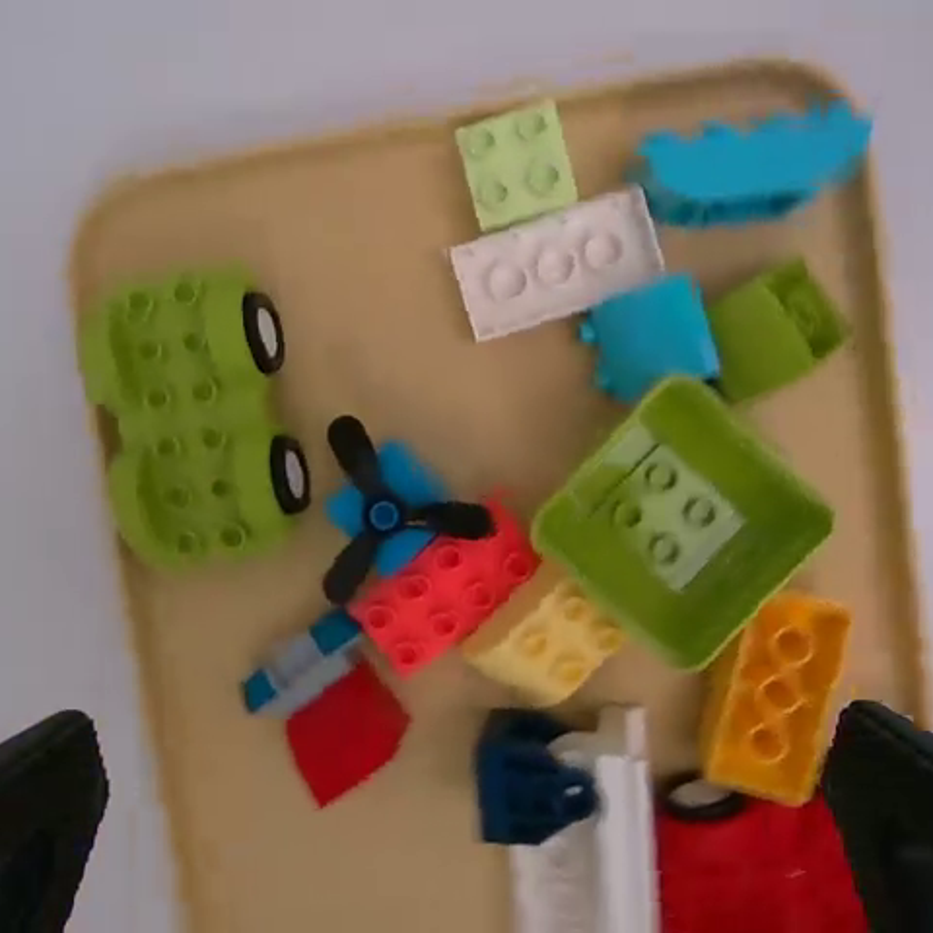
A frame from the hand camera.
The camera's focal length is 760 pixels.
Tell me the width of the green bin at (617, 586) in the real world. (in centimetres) Approx. 6.6cm.
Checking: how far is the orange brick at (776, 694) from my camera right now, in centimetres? Approx. 24.4cm.
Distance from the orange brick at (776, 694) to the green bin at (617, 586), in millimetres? Approx. 68mm.
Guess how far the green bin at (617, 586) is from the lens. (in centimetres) Approx. 23.1cm.
